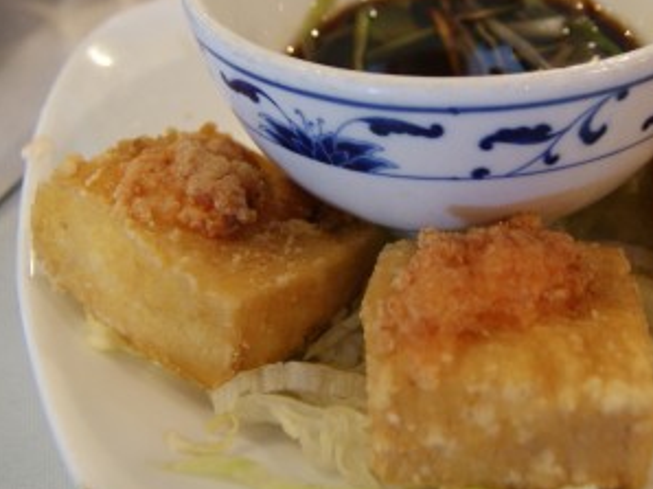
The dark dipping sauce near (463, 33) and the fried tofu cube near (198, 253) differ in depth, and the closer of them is the fried tofu cube.
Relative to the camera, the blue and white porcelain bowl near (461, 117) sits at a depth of 0.22 metres.
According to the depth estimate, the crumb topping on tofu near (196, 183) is 0.25 metres from the camera.
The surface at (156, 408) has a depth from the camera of 0.23 metres.
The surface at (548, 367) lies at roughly 0.21 metres from the camera.
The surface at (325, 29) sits 0.28 metres from the camera.
